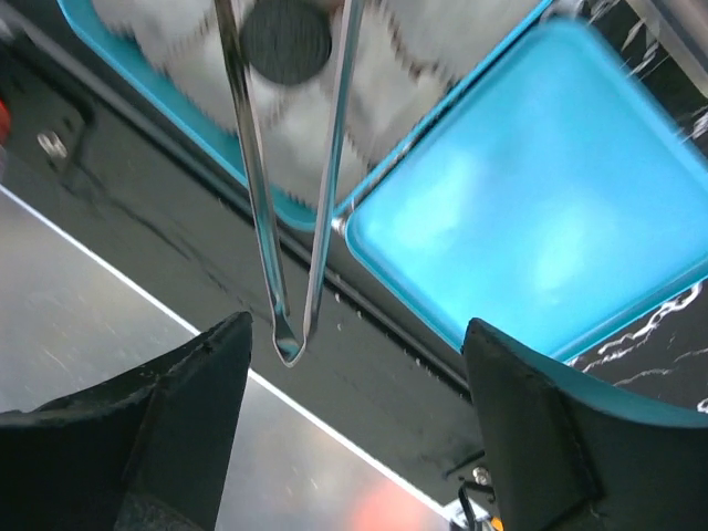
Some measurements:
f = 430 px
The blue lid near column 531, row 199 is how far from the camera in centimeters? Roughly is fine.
27 cm
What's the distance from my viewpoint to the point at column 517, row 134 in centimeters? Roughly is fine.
26 cm
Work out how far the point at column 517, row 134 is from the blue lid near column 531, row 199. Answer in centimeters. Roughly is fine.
4 cm
